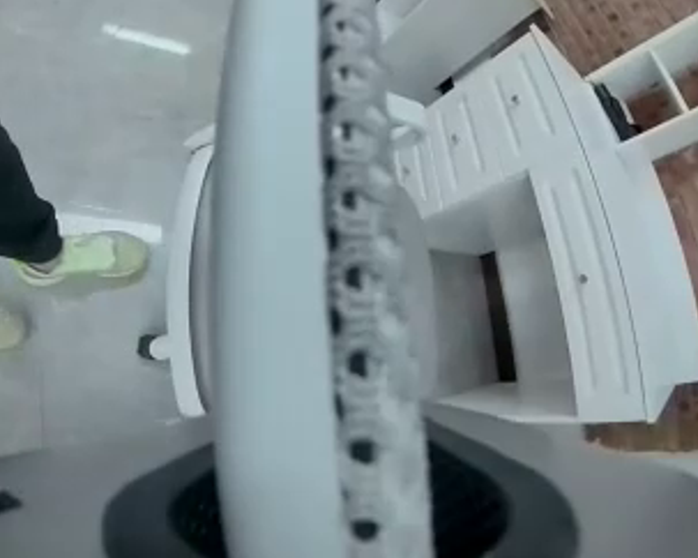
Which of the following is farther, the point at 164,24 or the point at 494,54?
the point at 494,54

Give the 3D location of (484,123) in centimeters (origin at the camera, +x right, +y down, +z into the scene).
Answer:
(39.1, -43.6, 88.0)

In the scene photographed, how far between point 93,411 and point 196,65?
102.9cm

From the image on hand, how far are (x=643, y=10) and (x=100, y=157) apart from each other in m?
2.029

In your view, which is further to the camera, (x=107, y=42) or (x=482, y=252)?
(x=482, y=252)

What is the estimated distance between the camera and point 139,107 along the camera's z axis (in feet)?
2.686

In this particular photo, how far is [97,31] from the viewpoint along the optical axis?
0.758 meters

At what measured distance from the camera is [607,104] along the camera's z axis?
2.963ft

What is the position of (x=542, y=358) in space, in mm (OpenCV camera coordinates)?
(796, 347, 1331)

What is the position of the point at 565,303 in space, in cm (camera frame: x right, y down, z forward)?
(48.0, 6.5, 70.1)

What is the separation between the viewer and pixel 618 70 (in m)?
0.832

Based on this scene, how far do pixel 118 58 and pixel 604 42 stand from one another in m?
1.849

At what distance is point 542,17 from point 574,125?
1160 mm

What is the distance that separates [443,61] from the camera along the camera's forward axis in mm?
1510

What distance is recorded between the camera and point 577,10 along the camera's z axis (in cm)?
111.7

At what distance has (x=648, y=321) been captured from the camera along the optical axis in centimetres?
64.0

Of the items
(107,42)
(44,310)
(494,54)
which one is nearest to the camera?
(44,310)

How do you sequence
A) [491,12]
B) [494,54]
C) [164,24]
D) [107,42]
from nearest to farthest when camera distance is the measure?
[107,42]
[164,24]
[491,12]
[494,54]

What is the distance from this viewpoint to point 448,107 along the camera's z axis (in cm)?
99.6

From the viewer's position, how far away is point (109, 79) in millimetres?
775

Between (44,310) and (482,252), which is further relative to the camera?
(482,252)

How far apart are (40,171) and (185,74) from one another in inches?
20.55

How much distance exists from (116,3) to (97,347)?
107.3cm
